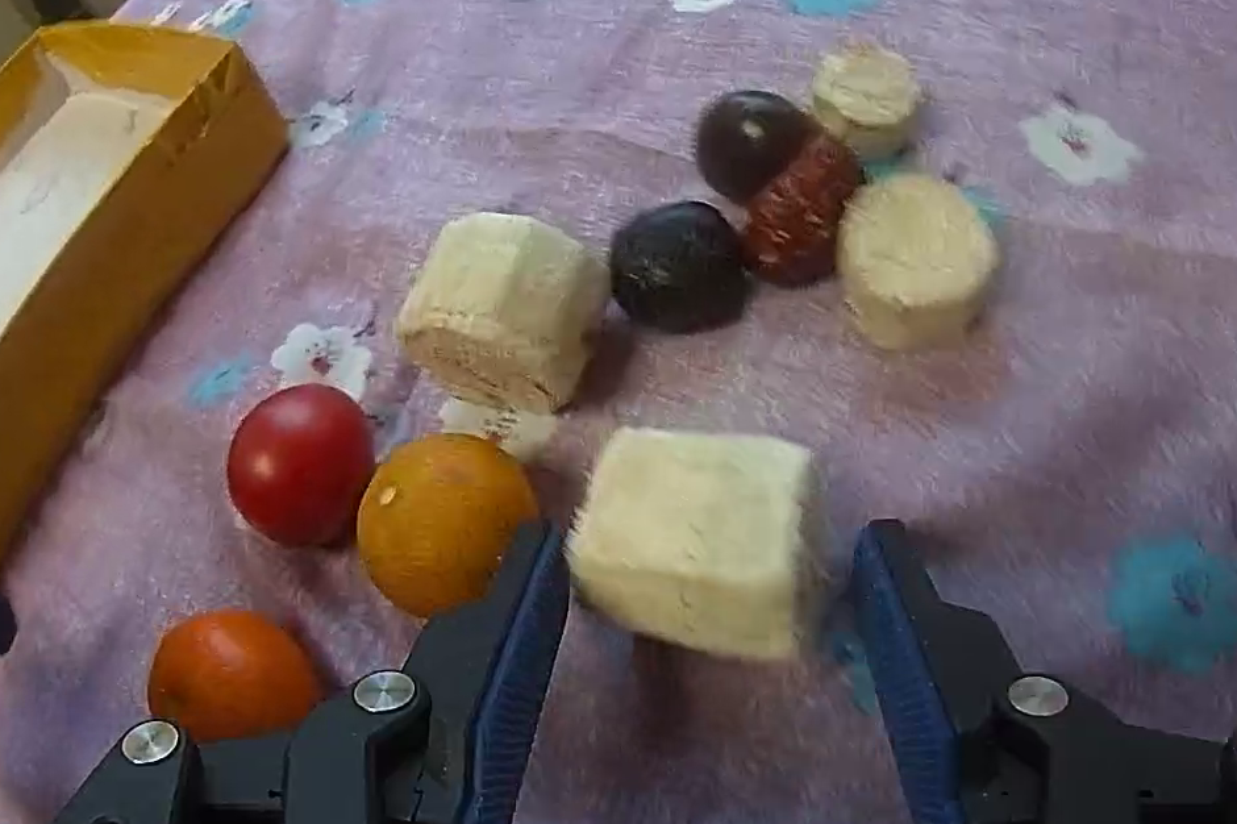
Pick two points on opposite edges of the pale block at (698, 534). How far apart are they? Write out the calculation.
Real span ~ 3.1 cm
Endpoints: (687, 649), (709, 433)
Apparent span = sqrt((709 - 687)**2 + (649 - 433)**2) = 217 px
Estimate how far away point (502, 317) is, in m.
0.13
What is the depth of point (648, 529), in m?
0.11
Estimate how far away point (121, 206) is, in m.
0.18
